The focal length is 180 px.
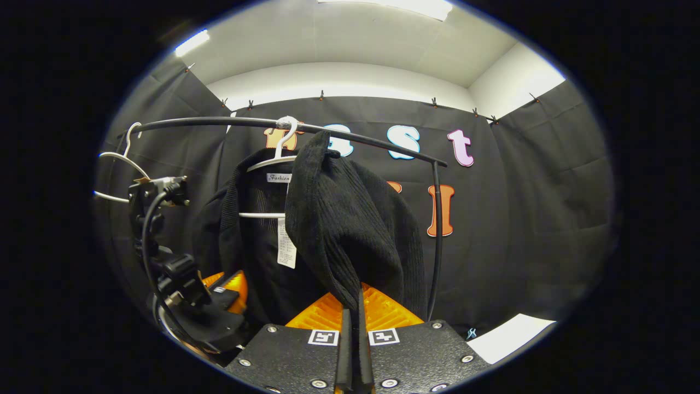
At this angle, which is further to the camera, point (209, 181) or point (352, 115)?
point (352, 115)

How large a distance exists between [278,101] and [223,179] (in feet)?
2.482

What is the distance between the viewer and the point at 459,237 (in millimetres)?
795

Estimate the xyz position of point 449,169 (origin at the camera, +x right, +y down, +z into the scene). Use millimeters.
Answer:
(571, -205, 881)

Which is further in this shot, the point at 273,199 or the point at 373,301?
the point at 273,199

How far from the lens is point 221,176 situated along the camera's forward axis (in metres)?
0.845

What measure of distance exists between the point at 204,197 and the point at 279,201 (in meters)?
0.848

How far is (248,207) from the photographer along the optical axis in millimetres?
267

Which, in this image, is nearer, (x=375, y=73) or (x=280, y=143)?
(x=280, y=143)

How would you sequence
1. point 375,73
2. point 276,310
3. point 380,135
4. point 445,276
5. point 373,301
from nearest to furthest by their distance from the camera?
point 373,301
point 276,310
point 445,276
point 380,135
point 375,73

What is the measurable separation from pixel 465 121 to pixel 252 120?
52.15 inches

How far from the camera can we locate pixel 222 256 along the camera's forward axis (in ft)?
0.742

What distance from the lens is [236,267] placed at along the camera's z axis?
0.738ft

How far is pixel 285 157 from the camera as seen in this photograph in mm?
262

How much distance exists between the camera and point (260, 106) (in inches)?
39.49

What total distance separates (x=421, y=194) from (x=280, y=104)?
118.4 cm

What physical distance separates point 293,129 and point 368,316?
0.305m

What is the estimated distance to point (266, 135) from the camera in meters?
0.965

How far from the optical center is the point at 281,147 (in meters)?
0.265

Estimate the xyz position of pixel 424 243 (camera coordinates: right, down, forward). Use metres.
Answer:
(0.350, 0.229, 0.764)

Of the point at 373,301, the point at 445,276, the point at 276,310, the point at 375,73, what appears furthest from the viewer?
the point at 375,73

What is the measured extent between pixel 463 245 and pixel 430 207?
323 mm

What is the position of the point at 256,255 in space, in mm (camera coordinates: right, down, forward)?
(-165, 107, 259)
